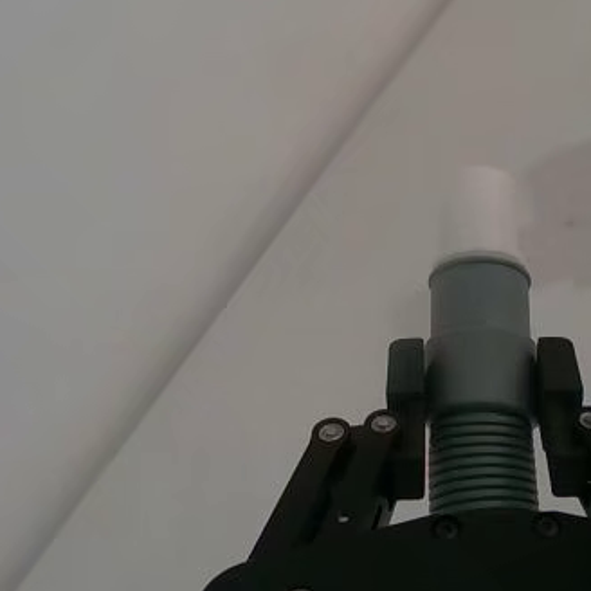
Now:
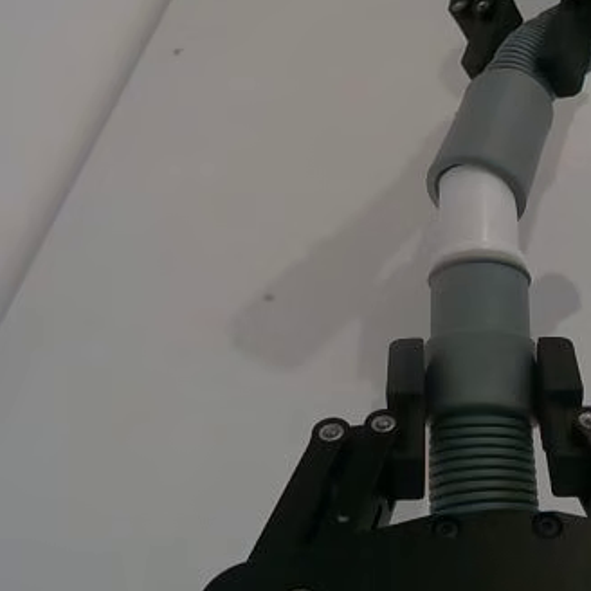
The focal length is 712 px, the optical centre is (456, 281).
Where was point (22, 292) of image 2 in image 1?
[346, 166]
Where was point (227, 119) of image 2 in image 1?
[561, 34]
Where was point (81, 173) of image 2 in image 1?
[413, 65]
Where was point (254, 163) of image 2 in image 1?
[582, 83]
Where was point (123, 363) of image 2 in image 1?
[426, 254]
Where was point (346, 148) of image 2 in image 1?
out of view
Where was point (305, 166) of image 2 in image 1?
out of view
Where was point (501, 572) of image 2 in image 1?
on the gripper
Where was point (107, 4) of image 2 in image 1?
out of view
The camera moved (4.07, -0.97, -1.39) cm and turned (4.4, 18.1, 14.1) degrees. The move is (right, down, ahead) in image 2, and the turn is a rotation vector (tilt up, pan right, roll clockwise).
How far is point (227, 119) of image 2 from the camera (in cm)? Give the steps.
In image 1: (561, 34)
Lens distortion: small
Without the rotation = (561, 34) rotated by (-4.4, -18.1, -14.1) degrees = (280, 100)
Disparity in x = 280 - 227 = 53 px
Pixels from centre = 280 - 456 = -176 px
Depth = (focal length * move right - pixels from centre * move ahead) / disparity = (712 * 4.07 - (-176) * (-1.39)) / 53 = (2897.84 - 244.64) / 53 = 2653.2 / 53 = 50.1 cm
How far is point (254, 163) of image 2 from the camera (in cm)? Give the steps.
In image 1: (582, 83)
Lens distortion: small
Without the rotation = (582, 83) rotated by (-4.4, -18.1, -14.1) degrees = (312, 143)
Disparity in x = 312 - 254 = 58 px
Pixels from centre = 312 - 456 = -144 px
Depth = (focal length * move right - pixels from centre * move ahead) / disparity = (712 * 4.07 - (-144) * (-1.39)) / 58 = (2897.84 - 200.16) / 58 = 2697.68 / 58 = 46.5 cm
